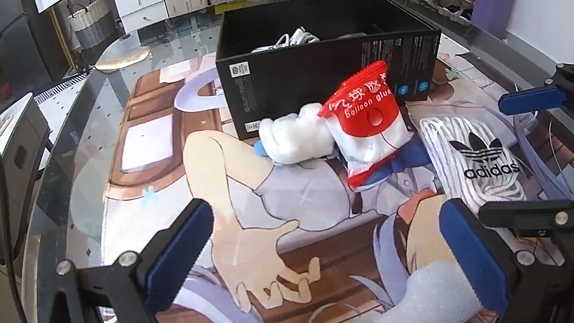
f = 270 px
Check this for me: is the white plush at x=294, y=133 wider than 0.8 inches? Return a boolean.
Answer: True
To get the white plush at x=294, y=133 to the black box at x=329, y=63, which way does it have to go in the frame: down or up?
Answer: up
